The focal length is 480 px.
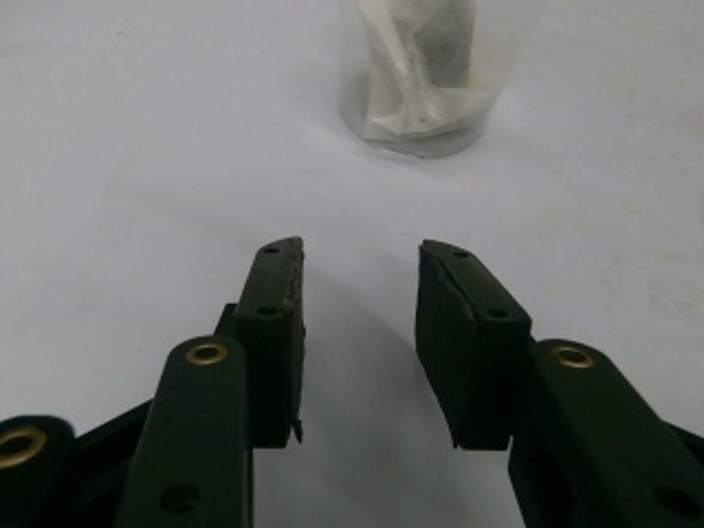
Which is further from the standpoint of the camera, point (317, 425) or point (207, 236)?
point (207, 236)

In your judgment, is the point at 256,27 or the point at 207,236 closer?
the point at 207,236

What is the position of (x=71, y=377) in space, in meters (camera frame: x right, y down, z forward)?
(-0.063, 0.026, 0.103)

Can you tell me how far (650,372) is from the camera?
4.65 inches

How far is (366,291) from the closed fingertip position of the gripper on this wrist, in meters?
0.01

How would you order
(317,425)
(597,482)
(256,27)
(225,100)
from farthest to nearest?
(256,27) > (225,100) > (317,425) > (597,482)

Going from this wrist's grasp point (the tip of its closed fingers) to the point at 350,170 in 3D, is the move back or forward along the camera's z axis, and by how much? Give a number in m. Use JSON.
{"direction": "forward", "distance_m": 0.032}

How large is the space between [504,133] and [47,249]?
0.14m

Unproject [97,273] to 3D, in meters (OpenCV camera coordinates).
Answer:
(-0.065, 0.003, 0.118)

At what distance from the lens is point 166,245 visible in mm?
124

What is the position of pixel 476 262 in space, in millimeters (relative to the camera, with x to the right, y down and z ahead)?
(22, 0, 89)

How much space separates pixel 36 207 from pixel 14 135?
3.3cm

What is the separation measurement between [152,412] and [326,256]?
0.08 metres

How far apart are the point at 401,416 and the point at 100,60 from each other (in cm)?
15.7

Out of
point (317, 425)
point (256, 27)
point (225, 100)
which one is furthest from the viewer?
point (256, 27)

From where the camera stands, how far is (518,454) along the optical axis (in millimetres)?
73

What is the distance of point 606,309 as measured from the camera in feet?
0.41

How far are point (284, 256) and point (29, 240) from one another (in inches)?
3.20

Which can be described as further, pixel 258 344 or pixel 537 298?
pixel 537 298

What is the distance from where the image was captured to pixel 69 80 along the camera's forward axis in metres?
0.16

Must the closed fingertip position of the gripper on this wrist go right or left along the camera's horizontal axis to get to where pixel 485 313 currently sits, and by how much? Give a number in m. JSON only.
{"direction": "right", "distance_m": 0.018}

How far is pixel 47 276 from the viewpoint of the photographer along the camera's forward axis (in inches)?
4.57

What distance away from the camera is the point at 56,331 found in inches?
4.28

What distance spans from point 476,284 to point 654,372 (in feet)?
0.22

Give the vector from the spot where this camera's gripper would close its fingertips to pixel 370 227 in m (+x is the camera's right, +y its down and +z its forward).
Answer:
(0.003, -0.017, 0.021)

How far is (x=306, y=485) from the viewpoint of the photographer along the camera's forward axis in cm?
9.7

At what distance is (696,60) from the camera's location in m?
0.19
